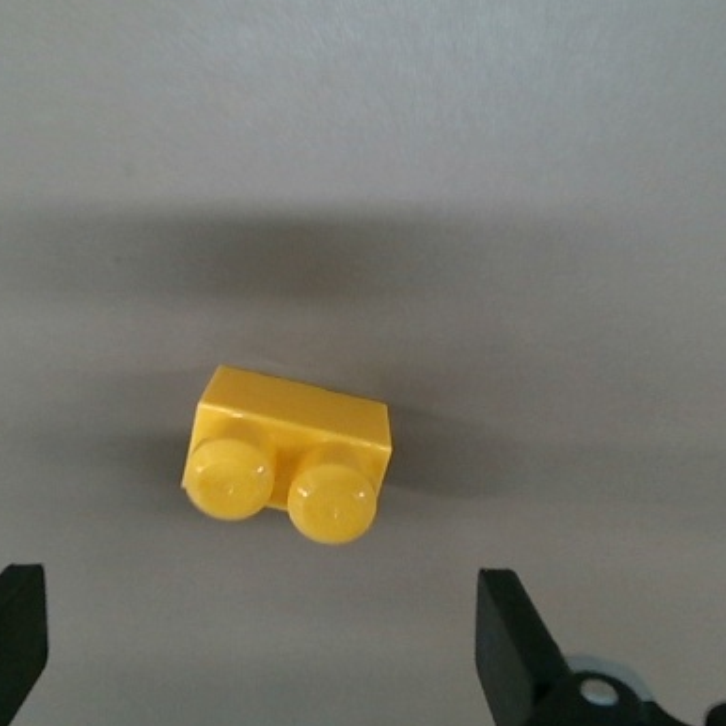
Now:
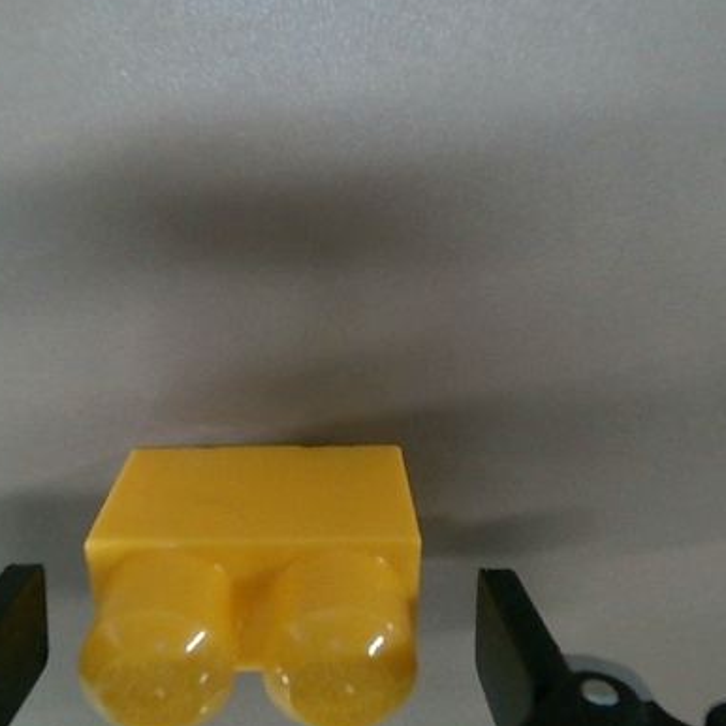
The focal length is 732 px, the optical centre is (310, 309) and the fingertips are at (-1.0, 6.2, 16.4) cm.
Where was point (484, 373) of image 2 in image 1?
[451, 367]
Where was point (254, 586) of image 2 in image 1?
[287, 452]
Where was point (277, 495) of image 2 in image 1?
[308, 408]
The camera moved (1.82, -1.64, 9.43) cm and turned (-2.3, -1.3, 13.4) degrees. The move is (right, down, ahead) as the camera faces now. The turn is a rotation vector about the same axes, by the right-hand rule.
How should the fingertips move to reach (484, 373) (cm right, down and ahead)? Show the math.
Same point in image 1: (451, 367)
Lens distortion: small
With the camera's turn undone = (451, 367) rotated by (2.3, 1.3, -13.4) degrees = (474, 302)
Shift in y = 302 − 373 = -71 px
Pixels from centre = 302 − 309 = -7 px
Depth = (focal length × move down − pixels from centre × move ahead) ÷ shift = (732 × (-1.64) − (-7) × 9.43) ÷ (-71) = (-1200.48 − (-66.01)) ÷ (-71) = -1134.47 ÷ (-71) = 16.0 cm
Right of the camera = (x − centre x) × depth ÷ focal length = (484 − 310) × 16.0 ÷ 732 = 3.8 cm
Down from the camera = (y − centre y) × depth ÷ focal length = (373 − 309) × 16.0 ÷ 732 = 1.4 cm
Offset = (right, down, depth) − fingertips = (3.8, 1.4, 16.0) − (-1.0, 6.2, 16.4) = (4.8, -4.8, -0.4) cm
Between the fingers? no
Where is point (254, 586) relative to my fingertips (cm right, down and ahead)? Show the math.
Same point in image 1: (287, 452)
Lens distortion: small
With the camera's turn undone = (287, 452) rotated by (2.3, 1.3, -13.4) degrees = (334, 421)
Shift in y = 421 − 586 = -165 px
Pixels from centre = 421 − 309 = 112 px
Depth = (focal length × move down − pixels from centre × move ahead) ÷ shift = (732 × (-1.64) − 112 × 9.43) ÷ (-165) = (-1200.48 − 1056.16) ÷ (-165) = -2256.64 ÷ (-165) = 13.7 cm
Right of the camera = (x − centre x) × depth ÷ focal length = (254 − 310) × 13.7 ÷ 732 = -1.0 cm
Down from the camera = (y − centre y) × depth ÷ focal length = (586 − 309) × 13.7 ÷ 732 = 5.2 cm
Offset = (right, down, depth) − fingertips = (-1.0, 5.2, 13.7) − (-1.0, 6.2, 16.4) = (0.0, -1.0, -2.7) cm
Between the fingers? maybe
